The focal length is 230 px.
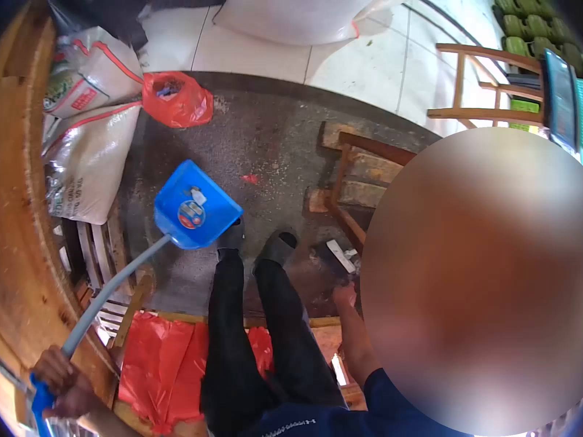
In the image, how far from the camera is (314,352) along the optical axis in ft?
1.652

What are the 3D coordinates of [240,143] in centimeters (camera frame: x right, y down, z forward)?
(-18.9, -27.9, 78.7)

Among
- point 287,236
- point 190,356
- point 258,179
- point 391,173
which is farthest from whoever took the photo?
point 287,236

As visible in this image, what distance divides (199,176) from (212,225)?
16.5cm

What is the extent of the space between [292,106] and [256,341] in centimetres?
85.6

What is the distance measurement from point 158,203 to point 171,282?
21.79 inches

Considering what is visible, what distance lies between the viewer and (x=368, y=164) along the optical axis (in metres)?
0.723

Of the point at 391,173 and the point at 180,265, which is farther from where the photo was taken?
the point at 180,265

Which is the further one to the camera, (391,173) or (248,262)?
(248,262)

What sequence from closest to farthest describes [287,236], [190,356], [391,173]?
[190,356] < [391,173] < [287,236]

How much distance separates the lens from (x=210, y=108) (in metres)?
0.664

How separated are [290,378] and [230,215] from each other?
0.513m

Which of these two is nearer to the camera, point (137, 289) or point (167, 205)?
point (167, 205)

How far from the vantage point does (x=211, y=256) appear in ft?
3.165

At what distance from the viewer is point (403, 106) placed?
0.771 metres

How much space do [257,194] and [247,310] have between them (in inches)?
25.41

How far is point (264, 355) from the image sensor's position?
652 millimetres

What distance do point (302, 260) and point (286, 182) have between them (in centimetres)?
37.1

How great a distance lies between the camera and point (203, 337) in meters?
0.626

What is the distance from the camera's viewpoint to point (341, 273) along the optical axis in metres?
1.095

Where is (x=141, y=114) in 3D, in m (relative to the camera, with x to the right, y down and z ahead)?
(-0.584, -0.418, 0.663)

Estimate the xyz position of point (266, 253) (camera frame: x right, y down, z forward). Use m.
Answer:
(-0.111, 0.154, 0.984)

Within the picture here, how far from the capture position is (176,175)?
2.129 ft
